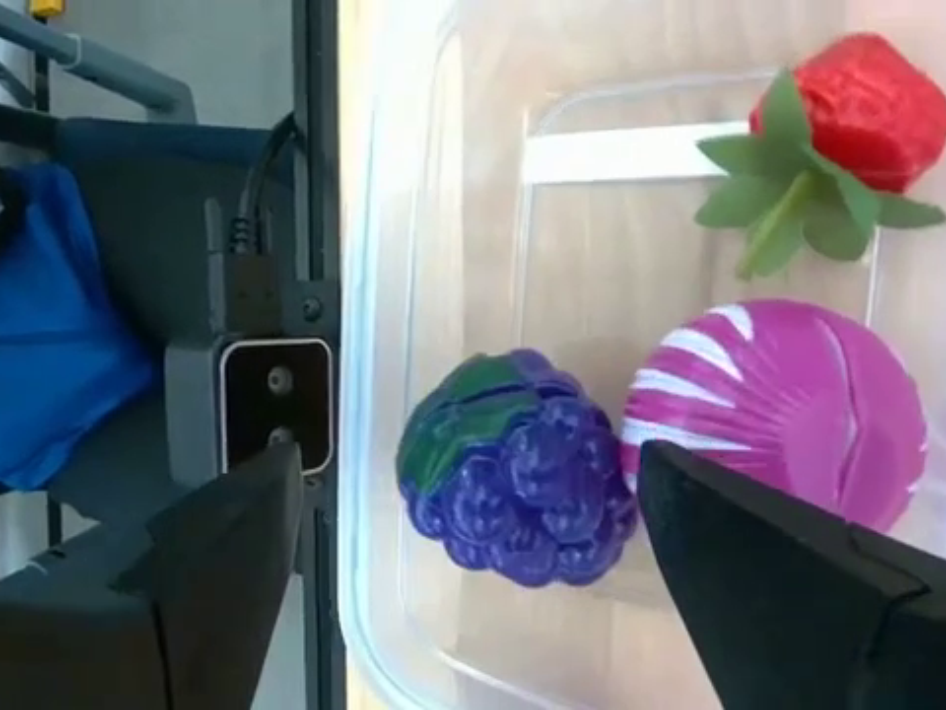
Which side of the small strawberry seen at (852, 119) is its near side to the gripper, right or left, as the camera sees it?
Answer:
left
If the small strawberry seen at (852, 119) tows the fruit seen at (515, 494) behind it, which way is the pair heading in the image, right or left?
Answer:
right
